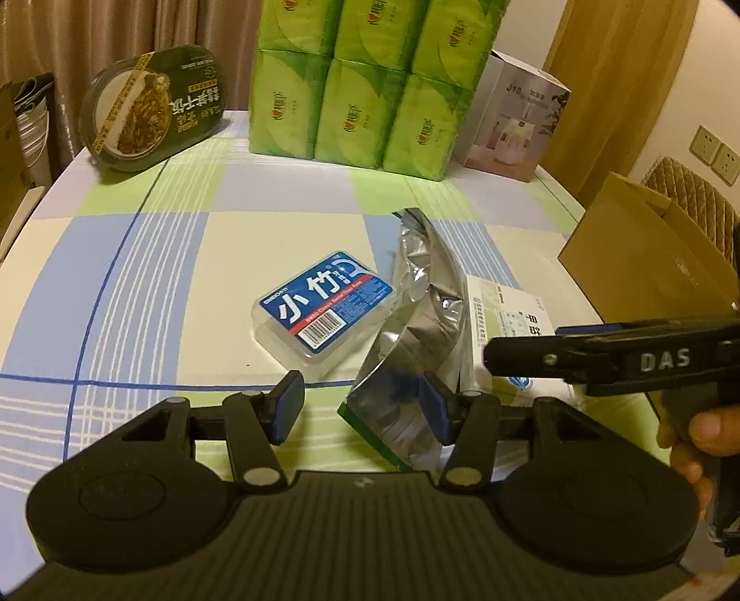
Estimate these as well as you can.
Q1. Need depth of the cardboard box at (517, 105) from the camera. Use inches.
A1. 16.0

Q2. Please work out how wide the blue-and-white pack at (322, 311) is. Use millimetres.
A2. 56

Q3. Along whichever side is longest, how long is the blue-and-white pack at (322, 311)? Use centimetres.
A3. 8.4

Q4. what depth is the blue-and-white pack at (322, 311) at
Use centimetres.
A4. 19.9

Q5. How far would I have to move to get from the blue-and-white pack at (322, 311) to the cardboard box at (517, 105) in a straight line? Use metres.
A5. 0.426

